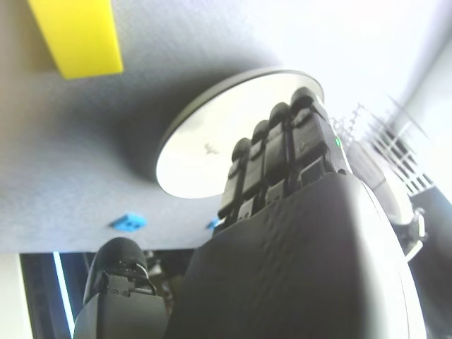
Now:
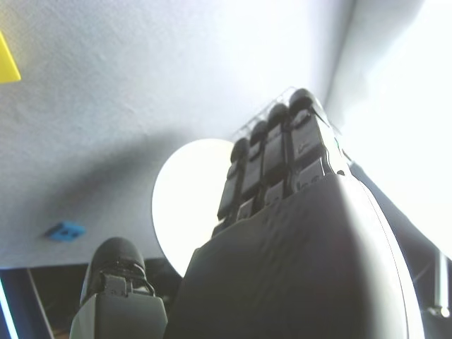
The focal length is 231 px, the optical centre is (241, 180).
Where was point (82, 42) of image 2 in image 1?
[188, 29]
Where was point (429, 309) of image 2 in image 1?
out of view
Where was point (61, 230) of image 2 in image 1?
[126, 222]
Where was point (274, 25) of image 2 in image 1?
[386, 15]
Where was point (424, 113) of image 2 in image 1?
out of view
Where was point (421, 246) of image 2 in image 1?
out of view
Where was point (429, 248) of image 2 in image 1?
out of view
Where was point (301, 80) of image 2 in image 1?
[390, 79]
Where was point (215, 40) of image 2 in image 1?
[322, 31]
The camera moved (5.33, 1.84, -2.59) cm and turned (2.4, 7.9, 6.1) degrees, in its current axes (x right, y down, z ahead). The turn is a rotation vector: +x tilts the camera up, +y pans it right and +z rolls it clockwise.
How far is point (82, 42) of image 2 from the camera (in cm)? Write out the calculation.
In image 1: (188, 29)
Lens distortion: small
With the camera's turn undone = (188, 29) rotated by (-2.4, -7.9, -6.1) degrees = (139, 44)
Parallax in x = 139 - 82 = 57 px
Pixels from centre = 139 - 241 = -102 px
Depth = (focal length * move right - pixels from centre * move ahead) / parallax = (231 * 5.33 - (-102) * (-2.59)) / 57 = (1231.23 - 264.18) / 57 = 967.05 / 57 = 17.0 cm
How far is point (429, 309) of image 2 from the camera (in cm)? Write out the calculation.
In image 1: out of view, so can't triangulate
Estimated depth: about 52.9 cm
